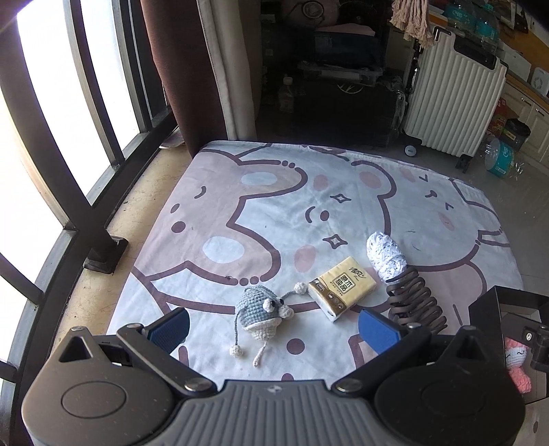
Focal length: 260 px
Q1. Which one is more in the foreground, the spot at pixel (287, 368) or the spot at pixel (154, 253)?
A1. The spot at pixel (287, 368) is closer.

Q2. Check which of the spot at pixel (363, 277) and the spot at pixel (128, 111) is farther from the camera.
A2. The spot at pixel (128, 111) is more distant.

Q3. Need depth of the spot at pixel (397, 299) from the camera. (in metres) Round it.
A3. Around 0.28 metres.

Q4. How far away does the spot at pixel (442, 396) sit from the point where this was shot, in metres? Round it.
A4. Depth: 0.05 metres.

